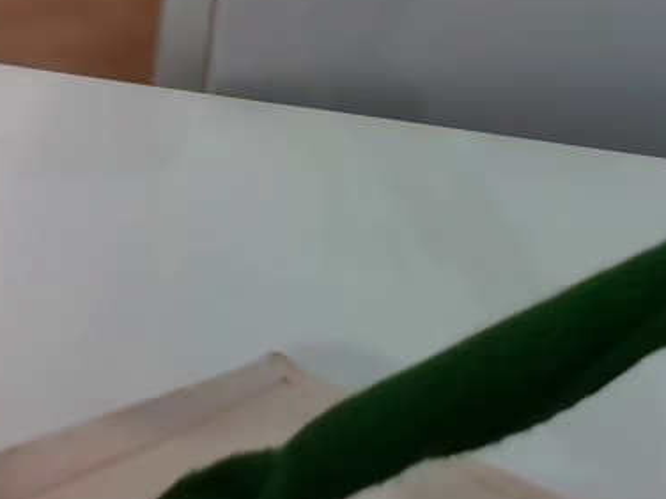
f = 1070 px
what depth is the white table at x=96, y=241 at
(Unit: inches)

The camera is 19.2 inches from the white table at x=96, y=241.

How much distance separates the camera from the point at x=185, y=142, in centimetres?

The camera is 57.8 centimetres from the point at x=185, y=142.

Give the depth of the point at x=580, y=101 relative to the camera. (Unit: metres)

Approximately 0.726 metres.

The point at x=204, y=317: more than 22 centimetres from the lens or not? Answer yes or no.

yes

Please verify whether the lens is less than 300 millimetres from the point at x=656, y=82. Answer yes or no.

no

